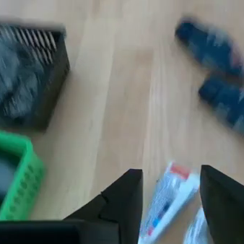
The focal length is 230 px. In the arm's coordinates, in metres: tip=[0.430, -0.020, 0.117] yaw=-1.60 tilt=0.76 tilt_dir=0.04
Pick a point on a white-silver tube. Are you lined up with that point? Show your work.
White-silver tube: at (164, 203)
Spot straight below the gripper: (168, 200)
Error right in the picture ~ -0.004 m
Error up in the picture ~ -0.002 m
Picture right, in the arm's axes = (cos(yaw), sin(yaw)) = (cos(-1.60), sin(-1.60)) = (-0.029, -1.000)
Picture up, in the arm's axes = (-sin(yaw), cos(yaw)) = (1.000, -0.029)
Move = error right * picture right + error up * picture up = -0.004 * (-0.029, -1.000) + (-0.002) * (1.000, -0.029) = (-0.002, 0.004) m
Target = tip + move = (0.430, -0.020) + (-0.002, 0.004) = (0.428, -0.016) m
Distance to move = sqrt((-0.002)**2 + 0.004**2) = 0.004 m
Lined up (within 0.02 m)? 0.004 < 0.02, so yes
